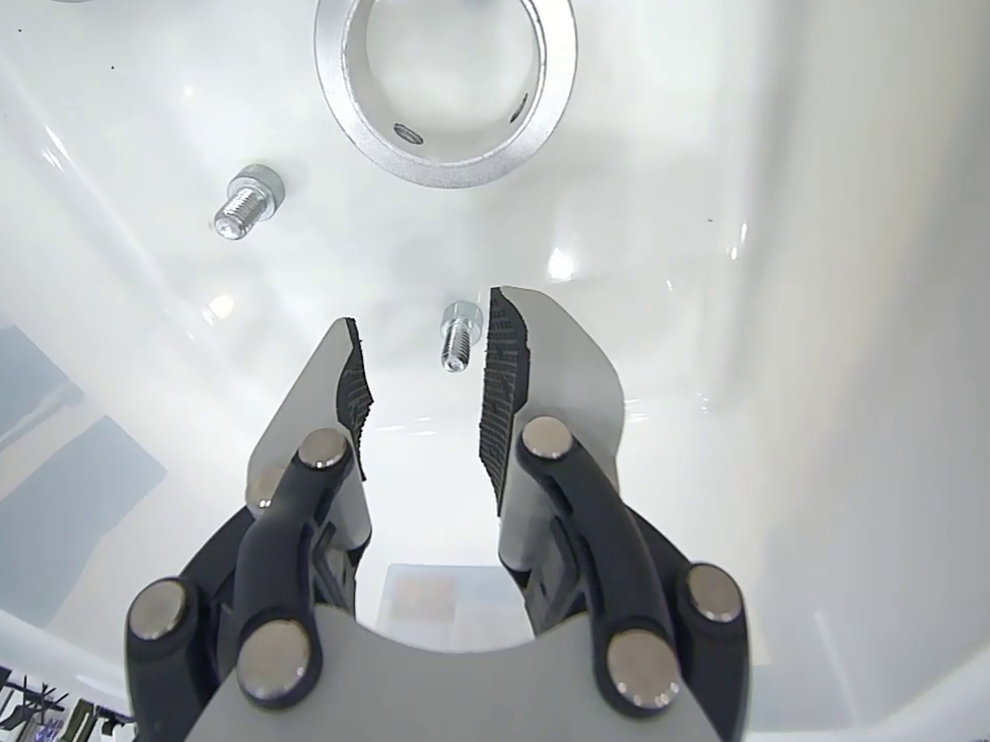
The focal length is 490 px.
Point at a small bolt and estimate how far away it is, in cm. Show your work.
Position in the image: (458, 337)
Edges: (462, 300), (462, 371)
Size in pixels = 371 − 300 = 71 px
Real size ≈ 2.2 cm
Distance from the camera = focal length × real size / size in pixels = 490 × 2.2 / 71 = 15.2 cm
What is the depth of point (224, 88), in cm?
11.2
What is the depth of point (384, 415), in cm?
18.7
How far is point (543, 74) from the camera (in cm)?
9.2
